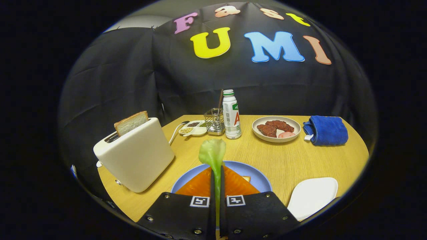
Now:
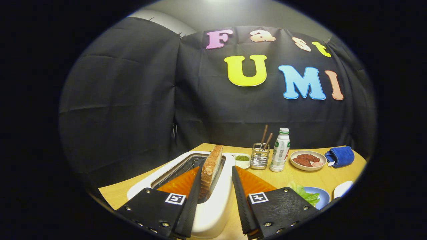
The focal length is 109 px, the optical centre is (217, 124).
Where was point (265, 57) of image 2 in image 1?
[228, 28]
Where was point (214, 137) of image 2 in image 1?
[191, 108]
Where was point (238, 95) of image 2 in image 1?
[205, 67]
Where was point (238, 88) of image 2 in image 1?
[205, 61]
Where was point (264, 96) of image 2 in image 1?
[230, 64]
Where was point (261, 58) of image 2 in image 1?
[225, 30]
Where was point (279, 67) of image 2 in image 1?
[245, 35]
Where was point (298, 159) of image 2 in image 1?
[263, 125]
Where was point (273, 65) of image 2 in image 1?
[238, 34]
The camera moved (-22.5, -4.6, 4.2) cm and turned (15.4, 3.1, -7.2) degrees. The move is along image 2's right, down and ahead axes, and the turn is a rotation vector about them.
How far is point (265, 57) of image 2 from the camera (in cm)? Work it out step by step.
Same point in image 1: (228, 28)
Lens distortion: too large to triangulate
Depth ≈ 63.4 cm
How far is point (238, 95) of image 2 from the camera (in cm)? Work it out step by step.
Same point in image 1: (205, 67)
Lens distortion: too large to triangulate
Depth ≈ 73.5 cm
